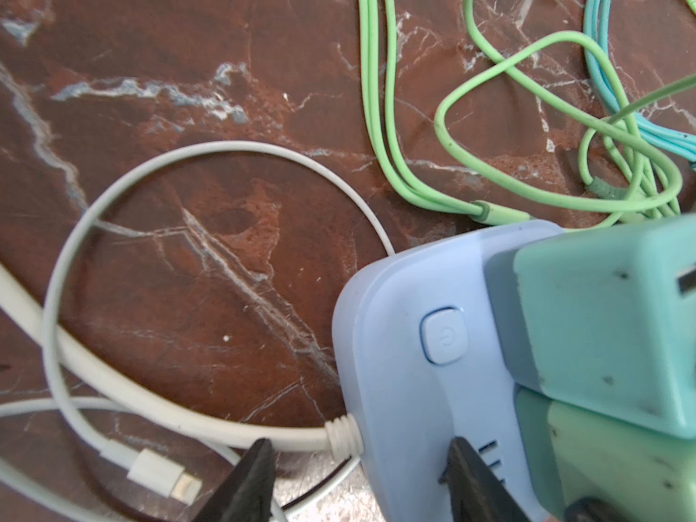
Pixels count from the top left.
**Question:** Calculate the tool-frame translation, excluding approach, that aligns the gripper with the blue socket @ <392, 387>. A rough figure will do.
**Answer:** right 10 millimetres, then up 20 millimetres

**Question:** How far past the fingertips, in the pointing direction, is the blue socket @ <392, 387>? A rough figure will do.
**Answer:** 7 millimetres

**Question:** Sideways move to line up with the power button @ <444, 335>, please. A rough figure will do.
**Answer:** right 26 millimetres

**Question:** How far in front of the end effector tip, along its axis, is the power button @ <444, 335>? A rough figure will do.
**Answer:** 16 millimetres

